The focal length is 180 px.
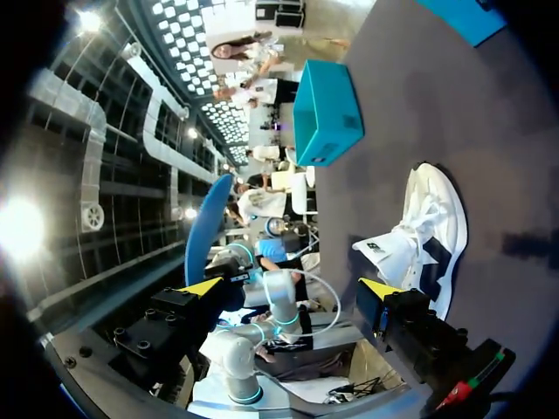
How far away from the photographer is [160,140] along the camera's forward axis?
4508 mm

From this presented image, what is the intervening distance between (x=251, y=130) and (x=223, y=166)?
7.040 ft

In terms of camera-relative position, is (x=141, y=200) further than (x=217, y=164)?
No

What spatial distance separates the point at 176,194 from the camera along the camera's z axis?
5.768 meters

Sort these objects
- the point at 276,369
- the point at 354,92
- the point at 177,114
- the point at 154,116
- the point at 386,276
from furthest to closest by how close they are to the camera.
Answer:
the point at 177,114, the point at 154,116, the point at 276,369, the point at 354,92, the point at 386,276

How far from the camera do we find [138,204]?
3.888 metres

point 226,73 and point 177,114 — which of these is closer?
point 226,73

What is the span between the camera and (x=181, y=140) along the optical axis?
5.668 meters

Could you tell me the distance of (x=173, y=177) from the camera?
5.485 m

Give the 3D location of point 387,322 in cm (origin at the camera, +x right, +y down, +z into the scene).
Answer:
(4.4, 5.0, 6.6)

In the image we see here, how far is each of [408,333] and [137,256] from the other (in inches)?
232.19

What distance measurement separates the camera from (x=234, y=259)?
397 mm

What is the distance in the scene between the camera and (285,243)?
9.298 feet

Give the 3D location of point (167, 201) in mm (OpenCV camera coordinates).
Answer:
(-4270, -461, 5264)

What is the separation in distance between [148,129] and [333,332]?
624.4 centimetres

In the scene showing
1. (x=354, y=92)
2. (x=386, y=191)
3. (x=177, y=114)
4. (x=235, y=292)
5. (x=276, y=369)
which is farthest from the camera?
(x=177, y=114)

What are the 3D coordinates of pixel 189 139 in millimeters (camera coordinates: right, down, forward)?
(-4145, -3050, 6151)

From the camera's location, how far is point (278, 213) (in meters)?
2.695

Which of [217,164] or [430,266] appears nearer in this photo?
[430,266]

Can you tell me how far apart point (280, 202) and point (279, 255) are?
994 millimetres

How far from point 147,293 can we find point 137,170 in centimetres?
349.8

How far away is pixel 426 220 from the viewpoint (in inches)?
7.70

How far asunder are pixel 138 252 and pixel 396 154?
19.393ft
